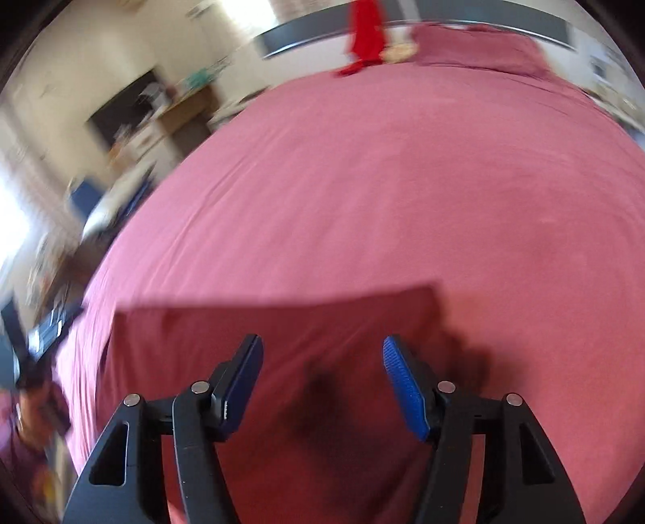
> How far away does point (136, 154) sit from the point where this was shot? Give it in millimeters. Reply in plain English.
In this image, the depth of point (136, 154) is roughly 1294 mm.
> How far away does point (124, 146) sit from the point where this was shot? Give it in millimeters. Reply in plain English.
The camera sees point (124, 146) at a depth of 1197 mm.
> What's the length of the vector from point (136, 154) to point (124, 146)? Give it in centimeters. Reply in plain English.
Taking depth into account, point (136, 154) and point (124, 146) are 12.8 cm apart.
